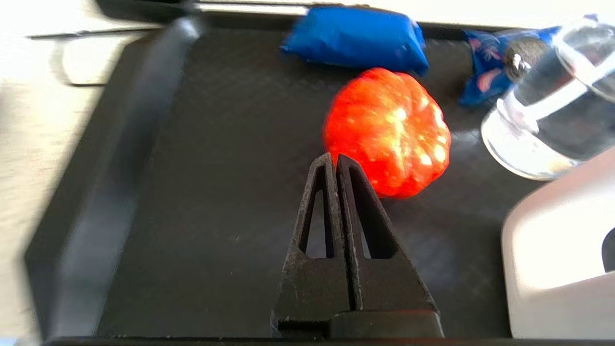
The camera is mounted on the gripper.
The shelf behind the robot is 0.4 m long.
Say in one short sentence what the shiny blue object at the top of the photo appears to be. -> It appears to be a blue plastic packet.
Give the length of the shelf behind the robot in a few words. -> 0.4 m long
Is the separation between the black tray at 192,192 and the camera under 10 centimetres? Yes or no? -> no
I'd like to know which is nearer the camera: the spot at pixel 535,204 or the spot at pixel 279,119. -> the spot at pixel 535,204
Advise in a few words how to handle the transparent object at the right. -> Grip gently and keep it upright.
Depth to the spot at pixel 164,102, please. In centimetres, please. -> About 25.3 centimetres from the camera.
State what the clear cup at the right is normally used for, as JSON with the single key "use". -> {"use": "holding drinks"}
